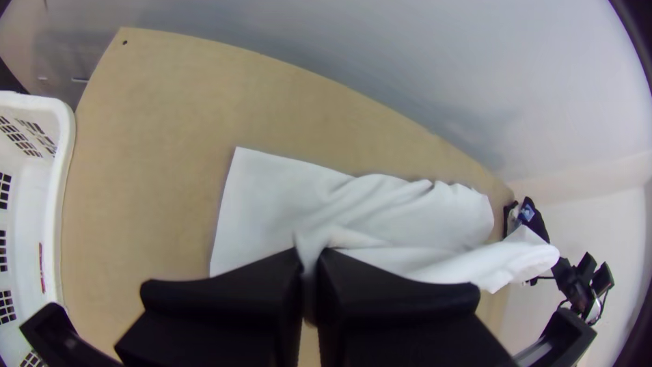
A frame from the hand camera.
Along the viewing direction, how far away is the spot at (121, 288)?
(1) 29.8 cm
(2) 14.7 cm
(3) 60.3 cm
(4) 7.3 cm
(2) 14.7 cm
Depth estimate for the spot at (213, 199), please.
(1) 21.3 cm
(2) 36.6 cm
(1) 21.3 cm
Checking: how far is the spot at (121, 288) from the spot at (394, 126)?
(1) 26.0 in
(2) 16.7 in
(2) 16.7 in
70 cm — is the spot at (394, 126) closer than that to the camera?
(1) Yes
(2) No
(1) Yes
